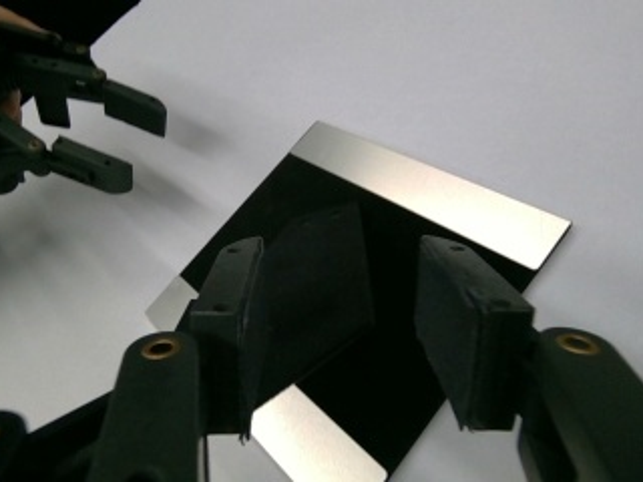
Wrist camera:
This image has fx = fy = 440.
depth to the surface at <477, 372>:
73 mm
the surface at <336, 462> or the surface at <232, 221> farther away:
the surface at <232, 221>
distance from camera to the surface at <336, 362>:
199 mm
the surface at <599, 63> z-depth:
237 mm
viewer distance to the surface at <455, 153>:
237 mm
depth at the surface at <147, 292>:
260 mm
